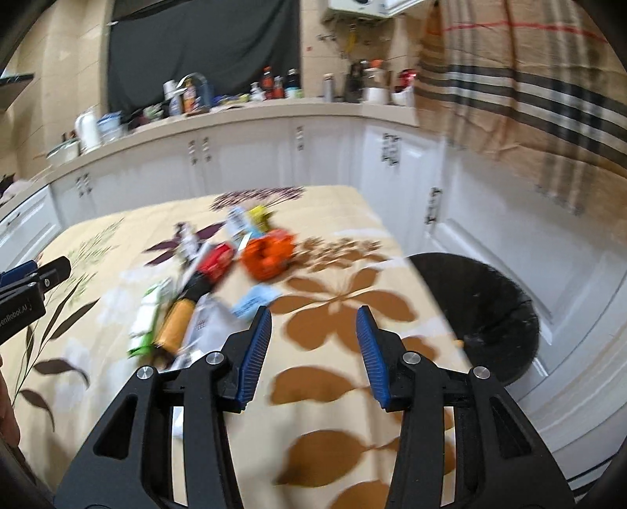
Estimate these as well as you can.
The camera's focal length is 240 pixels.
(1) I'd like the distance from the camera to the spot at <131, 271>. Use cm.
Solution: 24.8 centimeters.
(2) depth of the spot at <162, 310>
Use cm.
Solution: 17.4 centimeters.
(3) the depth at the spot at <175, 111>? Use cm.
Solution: 124.2 centimeters.
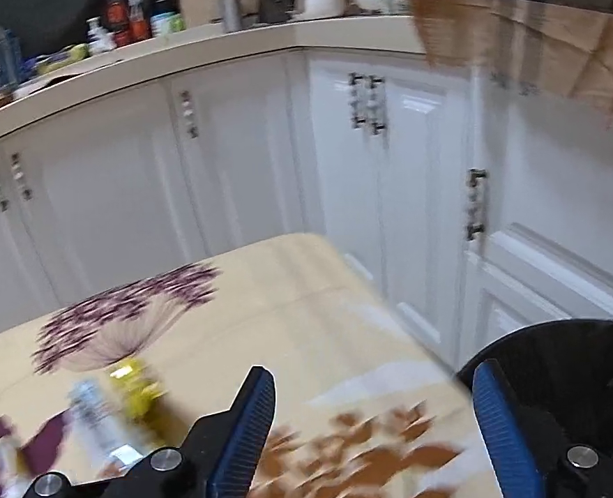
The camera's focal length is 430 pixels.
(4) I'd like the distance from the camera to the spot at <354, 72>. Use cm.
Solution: 82.6 centimeters.
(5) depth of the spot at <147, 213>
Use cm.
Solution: 103.8 centimeters.
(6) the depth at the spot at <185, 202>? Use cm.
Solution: 106.8 centimeters.
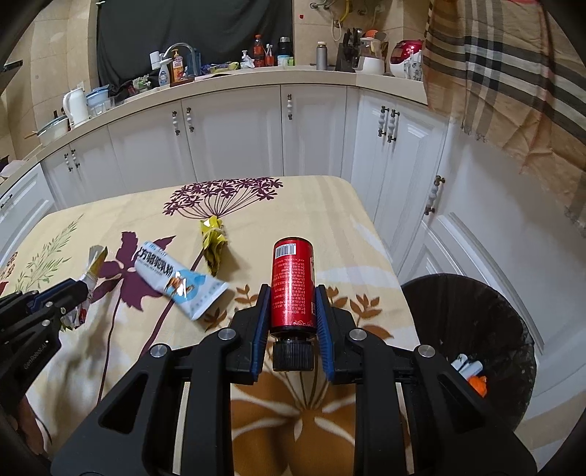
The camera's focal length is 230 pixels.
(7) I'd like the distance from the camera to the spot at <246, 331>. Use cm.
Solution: 8.1 centimeters.
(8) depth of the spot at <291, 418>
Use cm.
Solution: 10.4 centimeters.
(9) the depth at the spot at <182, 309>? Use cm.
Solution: 16.3 centimeters.
